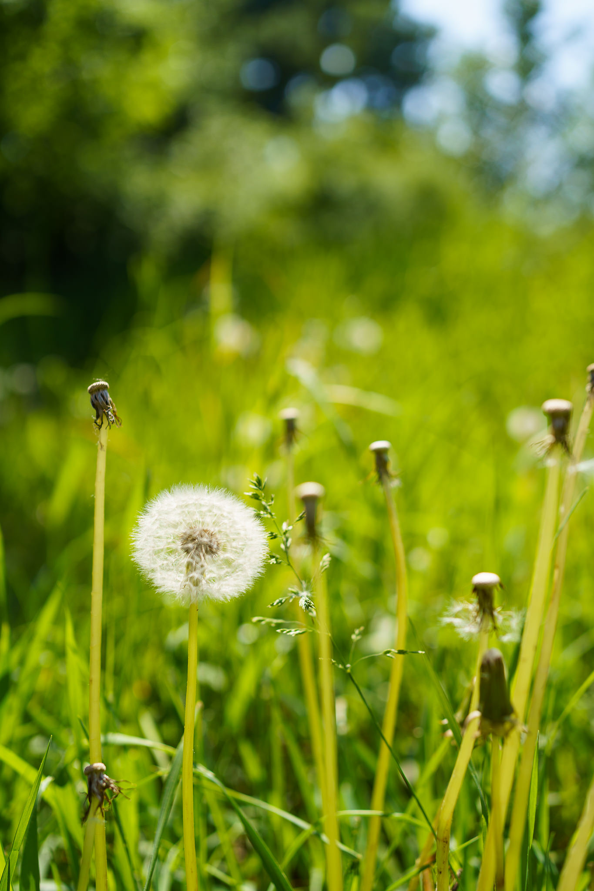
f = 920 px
> Let me know the depth of the dandelion bud near <494, 696>.
Somewhere near 0.270 m.
> Estimate the distance that separates the spot at pixel <229, 528> and the dandelion bud near <494, 696>.
~0.105 m
> Estimate the camera's range to the dandelion seed.
Approximately 0.306 m.
> So how far away from us is the brown dandelion head near <559, 420> in this picture?
Maybe 0.302 m.
> depth of the spot at pixel <169, 549>
The spot at pixel <169, 549> sits about 0.311 m away.
> Estimate the true distance between the dandelion seed near <199, 544> and the brown dandelion head near <559, 420>.
Around 0.126 m, point to point.
> I'd like the distance from the camera to the spot at pixel <558, 421>.
I'd say 0.302 m.
